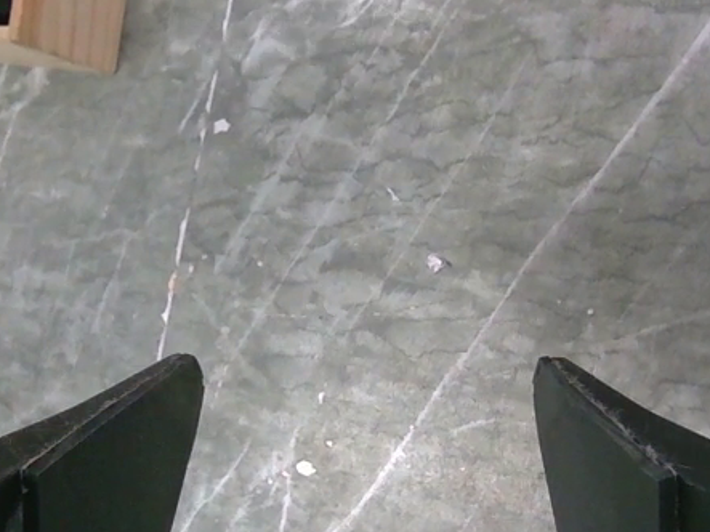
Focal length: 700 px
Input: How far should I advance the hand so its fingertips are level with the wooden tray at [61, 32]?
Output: ~18.4 cm
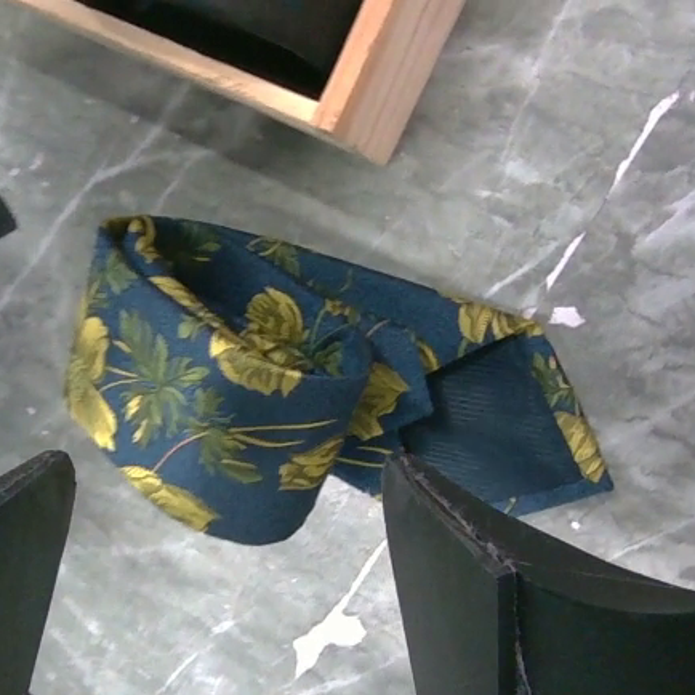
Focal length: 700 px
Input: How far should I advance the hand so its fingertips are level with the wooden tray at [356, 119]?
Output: ~8.5 cm
